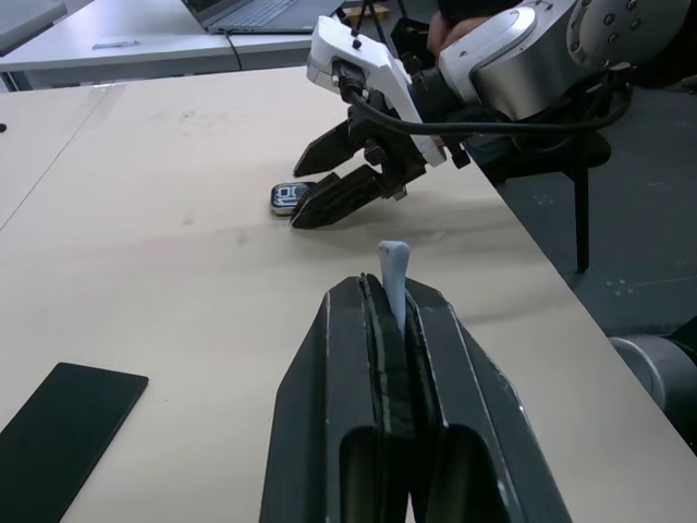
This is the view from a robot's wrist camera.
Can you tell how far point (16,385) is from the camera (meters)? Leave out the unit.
0.225
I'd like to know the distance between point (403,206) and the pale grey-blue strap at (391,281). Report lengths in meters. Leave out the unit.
0.260
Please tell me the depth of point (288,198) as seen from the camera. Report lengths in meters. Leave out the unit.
0.327
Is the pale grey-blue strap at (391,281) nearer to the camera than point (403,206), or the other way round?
pale grey-blue strap at (391,281)
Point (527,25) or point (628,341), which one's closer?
point (527,25)
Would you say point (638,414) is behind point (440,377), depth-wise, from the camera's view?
yes
